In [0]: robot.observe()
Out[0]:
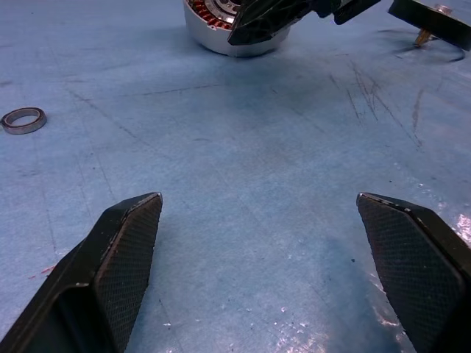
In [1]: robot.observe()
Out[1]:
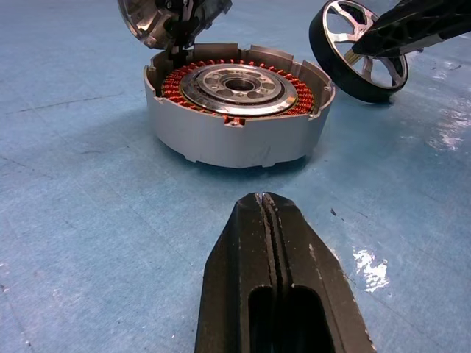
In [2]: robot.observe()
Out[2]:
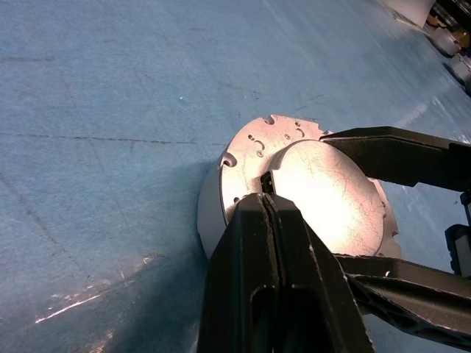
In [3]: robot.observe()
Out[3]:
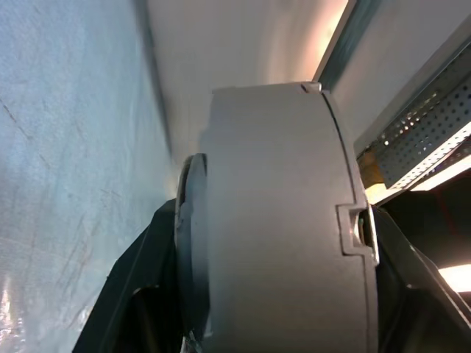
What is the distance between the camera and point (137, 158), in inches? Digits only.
18
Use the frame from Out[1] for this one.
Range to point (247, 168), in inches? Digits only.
6
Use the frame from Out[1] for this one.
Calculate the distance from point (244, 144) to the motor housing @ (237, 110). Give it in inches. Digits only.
1
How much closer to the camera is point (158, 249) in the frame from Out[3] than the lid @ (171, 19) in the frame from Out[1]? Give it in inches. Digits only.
3
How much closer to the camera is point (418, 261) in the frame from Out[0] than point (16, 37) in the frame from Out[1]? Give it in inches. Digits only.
7
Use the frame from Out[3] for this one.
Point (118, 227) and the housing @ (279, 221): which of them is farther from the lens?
point (118, 227)
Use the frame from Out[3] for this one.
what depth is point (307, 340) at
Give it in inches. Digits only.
2
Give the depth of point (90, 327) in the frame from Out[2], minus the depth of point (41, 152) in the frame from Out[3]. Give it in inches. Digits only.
-4
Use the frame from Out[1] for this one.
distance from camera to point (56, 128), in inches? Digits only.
6
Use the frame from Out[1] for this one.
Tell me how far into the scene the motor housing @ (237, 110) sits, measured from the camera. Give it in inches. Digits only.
6
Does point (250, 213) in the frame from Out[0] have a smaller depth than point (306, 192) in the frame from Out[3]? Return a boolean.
False
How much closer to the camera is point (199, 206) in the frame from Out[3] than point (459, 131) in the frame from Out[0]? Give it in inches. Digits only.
4
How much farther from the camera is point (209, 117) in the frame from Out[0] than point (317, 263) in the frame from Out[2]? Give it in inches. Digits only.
4
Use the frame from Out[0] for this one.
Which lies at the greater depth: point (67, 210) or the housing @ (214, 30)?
housing @ (214, 30)
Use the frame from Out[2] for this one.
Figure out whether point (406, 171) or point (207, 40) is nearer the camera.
point (406, 171)
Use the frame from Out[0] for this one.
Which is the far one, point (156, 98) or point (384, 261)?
point (156, 98)
